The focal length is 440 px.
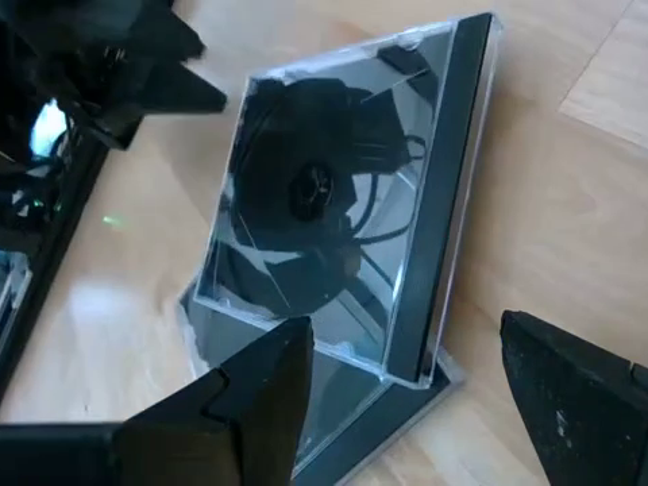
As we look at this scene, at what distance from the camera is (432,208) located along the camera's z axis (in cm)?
13.4

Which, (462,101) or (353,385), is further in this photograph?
(353,385)

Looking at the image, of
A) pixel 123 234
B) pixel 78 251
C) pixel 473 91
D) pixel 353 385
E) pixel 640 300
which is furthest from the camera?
pixel 78 251

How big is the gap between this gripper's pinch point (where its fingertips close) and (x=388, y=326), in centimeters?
2.7

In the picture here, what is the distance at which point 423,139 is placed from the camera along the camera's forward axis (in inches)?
5.57

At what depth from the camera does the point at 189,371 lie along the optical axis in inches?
10.01

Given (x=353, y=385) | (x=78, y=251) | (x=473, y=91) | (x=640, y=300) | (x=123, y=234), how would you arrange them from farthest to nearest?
(x=78, y=251) → (x=123, y=234) → (x=353, y=385) → (x=473, y=91) → (x=640, y=300)

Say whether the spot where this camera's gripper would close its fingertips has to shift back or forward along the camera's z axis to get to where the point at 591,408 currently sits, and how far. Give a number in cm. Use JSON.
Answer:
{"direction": "back", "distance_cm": 4.1}

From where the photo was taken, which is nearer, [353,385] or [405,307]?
[405,307]

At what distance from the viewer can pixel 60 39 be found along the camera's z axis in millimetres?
223

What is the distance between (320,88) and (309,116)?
13 mm

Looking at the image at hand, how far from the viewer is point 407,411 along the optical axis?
0.14 meters

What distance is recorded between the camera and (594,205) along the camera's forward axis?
0.12 meters

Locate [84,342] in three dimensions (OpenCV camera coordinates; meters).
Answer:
(-0.201, 0.084, 0.386)

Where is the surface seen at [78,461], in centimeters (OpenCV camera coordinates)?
(-2.0, 1.8, 3.8)

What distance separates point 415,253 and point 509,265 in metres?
0.03

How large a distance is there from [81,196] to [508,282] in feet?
1.45

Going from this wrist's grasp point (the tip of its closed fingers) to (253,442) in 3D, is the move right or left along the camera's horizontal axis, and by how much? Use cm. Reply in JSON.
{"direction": "left", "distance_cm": 3.1}

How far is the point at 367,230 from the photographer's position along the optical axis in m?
0.15

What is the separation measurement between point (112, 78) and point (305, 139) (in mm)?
144

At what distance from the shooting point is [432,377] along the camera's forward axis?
5.38 inches

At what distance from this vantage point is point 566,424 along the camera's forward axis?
7.5cm

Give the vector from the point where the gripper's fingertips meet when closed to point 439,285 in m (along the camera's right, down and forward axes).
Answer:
(0.014, -0.008, 0.019)

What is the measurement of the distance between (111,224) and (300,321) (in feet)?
1.14

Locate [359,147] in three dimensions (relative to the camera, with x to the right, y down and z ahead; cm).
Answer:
(1.4, -3.6, 16.4)

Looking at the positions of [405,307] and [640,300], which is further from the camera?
[405,307]

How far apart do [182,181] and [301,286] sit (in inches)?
6.72
